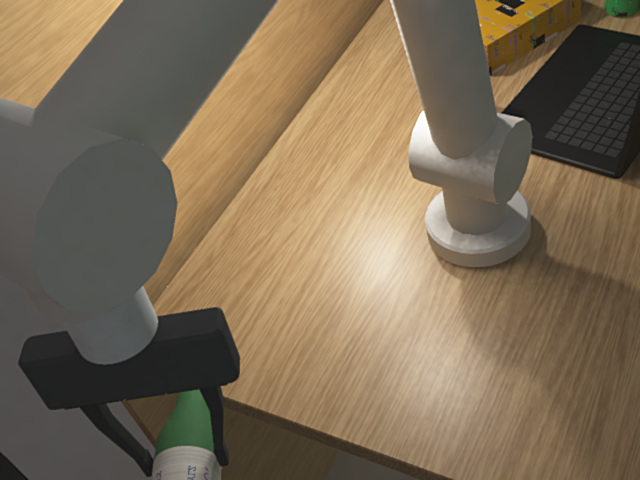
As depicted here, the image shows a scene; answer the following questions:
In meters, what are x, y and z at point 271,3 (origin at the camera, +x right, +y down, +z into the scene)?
(-0.034, -0.167, 0.561)

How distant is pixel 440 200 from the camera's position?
111.7cm

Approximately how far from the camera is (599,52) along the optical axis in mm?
1306

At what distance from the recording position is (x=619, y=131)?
1168 millimetres

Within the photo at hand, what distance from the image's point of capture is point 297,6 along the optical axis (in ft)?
4.456

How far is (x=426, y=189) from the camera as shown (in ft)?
3.900

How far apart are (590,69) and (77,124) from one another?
101.3cm

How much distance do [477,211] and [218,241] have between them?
405 mm

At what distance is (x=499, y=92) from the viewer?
1.309m

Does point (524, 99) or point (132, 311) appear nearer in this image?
point (132, 311)

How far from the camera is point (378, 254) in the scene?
111.9 centimetres

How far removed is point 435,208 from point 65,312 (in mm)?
684

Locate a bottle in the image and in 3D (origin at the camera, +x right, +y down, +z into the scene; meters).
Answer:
[186, 442], at (-0.116, 0.176, 0.690)

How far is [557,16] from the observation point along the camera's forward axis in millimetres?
1358

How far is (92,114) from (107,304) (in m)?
0.117

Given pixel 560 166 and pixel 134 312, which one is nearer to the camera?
pixel 134 312

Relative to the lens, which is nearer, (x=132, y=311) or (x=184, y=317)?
(x=132, y=311)

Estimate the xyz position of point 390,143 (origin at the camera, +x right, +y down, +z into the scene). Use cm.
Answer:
(11.4, -15.6, 128.0)
